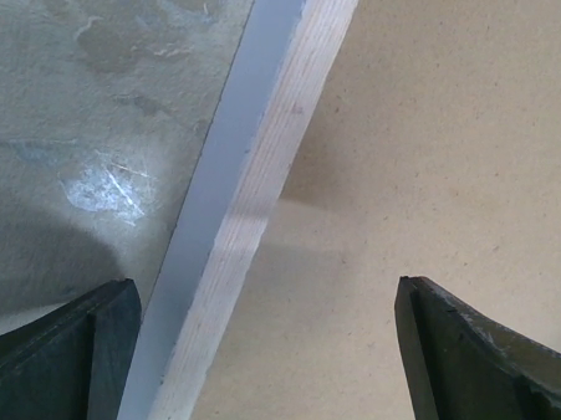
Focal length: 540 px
The depth of the point at (x=371, y=401) is 239 millimeters.
The point at (x=408, y=338) and the point at (x=394, y=129) are 65 millimeters apart.
Between the point at (x=143, y=175) and the point at (x=83, y=356), the nearer to the camera turns out to be the point at (x=83, y=356).
In this photo, of the point at (x=291, y=26) and the point at (x=394, y=129), the more distant one is the point at (x=394, y=129).
Looking at the point at (x=408, y=338) and the point at (x=270, y=392), what sits nearer the lens is the point at (x=408, y=338).
The point at (x=270, y=392) and the point at (x=143, y=175) are 102 millimeters apart.
